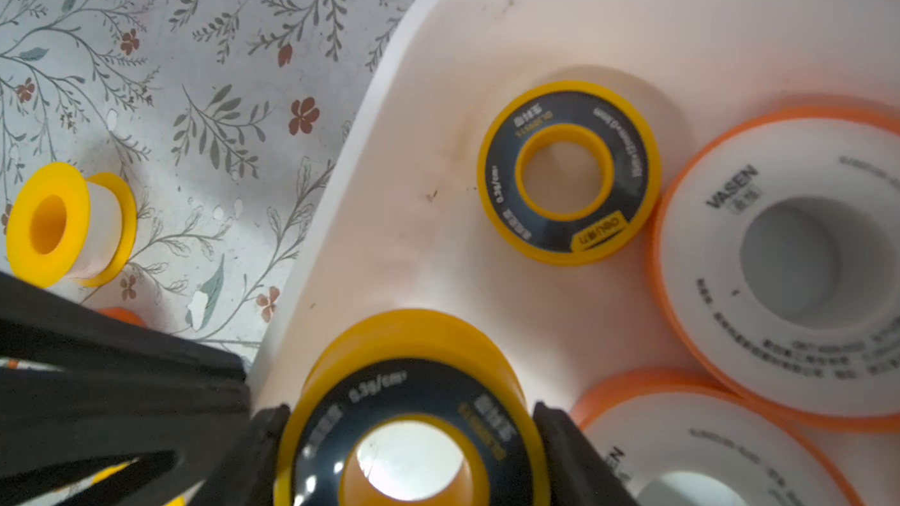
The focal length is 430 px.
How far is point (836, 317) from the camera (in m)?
0.11
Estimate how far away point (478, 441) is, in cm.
7.7
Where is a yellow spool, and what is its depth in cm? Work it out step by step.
Position in the image: (399, 369)
Opposite edges: (280, 446), (541, 446)
Size in the image = 541 - 280 = 261 px
Physical size: about 4.8 cm
Distance = focal length * physical size / size in the image = 430 * 4.8 / 261 = 7.9 cm
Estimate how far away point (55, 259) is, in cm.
20.5
